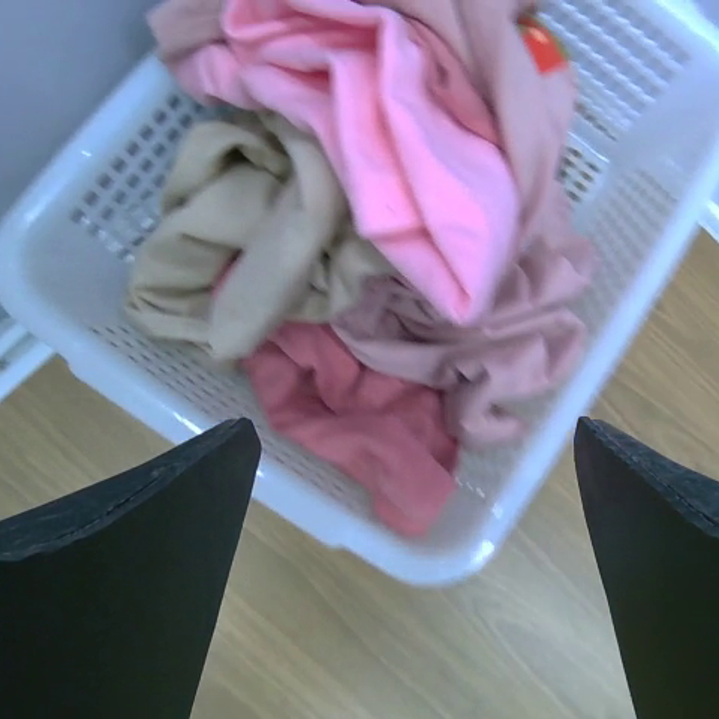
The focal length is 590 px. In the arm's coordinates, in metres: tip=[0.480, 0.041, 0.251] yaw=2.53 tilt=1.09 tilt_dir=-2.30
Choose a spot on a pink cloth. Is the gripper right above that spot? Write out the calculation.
Pink cloth: at (346, 68)
Going straight down, the gripper lands at: (368, 454)
Error right in the picture ≈ -0.018 m
Error up in the picture ≈ 0.133 m
Picture right, in the arm's axes = (cos(yaw), sin(yaw)) = (cos(2.53), sin(2.53)) = (-0.819, 0.574)
Picture up, in the arm's axes = (-sin(yaw), cos(yaw)) = (-0.574, -0.819)
Move = error right · picture right + error up · picture up = -0.018 · (-0.819, 0.574) + 0.133 · (-0.574, -0.819) = (-0.062, -0.119) m
Goal = tip + move = (0.480, 0.041) + (-0.062, -0.119) = (0.418, -0.078) m
Distance to move = √((-0.062)² + (-0.119)²) = 0.134 m
Lined up (within 0.02 m)? 0.134 ≥ 0.02, so no
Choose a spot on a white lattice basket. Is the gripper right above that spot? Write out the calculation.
White lattice basket: at (668, 104)
Going straight down, the gripper lands at: (368, 454)
Error right in the picture ≈ 0.187 m
Error up in the picture ≈ 0.218 m
Picture right, in the arm's axes = (cos(yaw), sin(yaw)) = (cos(2.53), sin(2.53)) = (-0.819, 0.574)
Picture up, in the arm's axes = (-sin(yaw), cos(yaw)) = (-0.574, -0.819)
Move = error right · picture right + error up · picture up = 0.187 · (-0.819, 0.574) + 0.218 · (-0.574, -0.819) = (-0.278, -0.071) m
Goal = tip + move = (0.480, 0.041) + (-0.278, -0.071) = (0.202, -0.030) m
Distance to move = √((-0.278)² + (-0.071)²) = 0.287 m
Lined up (within 0.02 m)? 0.287 ≥ 0.02, so no
